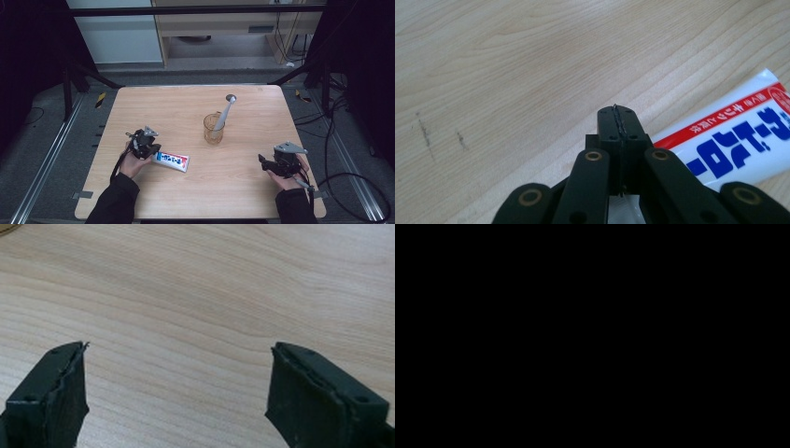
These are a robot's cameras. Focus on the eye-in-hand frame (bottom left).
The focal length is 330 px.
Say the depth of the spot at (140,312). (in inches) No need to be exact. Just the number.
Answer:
7
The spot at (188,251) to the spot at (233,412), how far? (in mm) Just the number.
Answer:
114
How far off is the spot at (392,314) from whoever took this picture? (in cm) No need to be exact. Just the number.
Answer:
22
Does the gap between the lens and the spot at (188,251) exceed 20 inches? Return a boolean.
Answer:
false
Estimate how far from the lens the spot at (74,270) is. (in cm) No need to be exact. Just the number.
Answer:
20
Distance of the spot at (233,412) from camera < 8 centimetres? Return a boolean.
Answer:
false
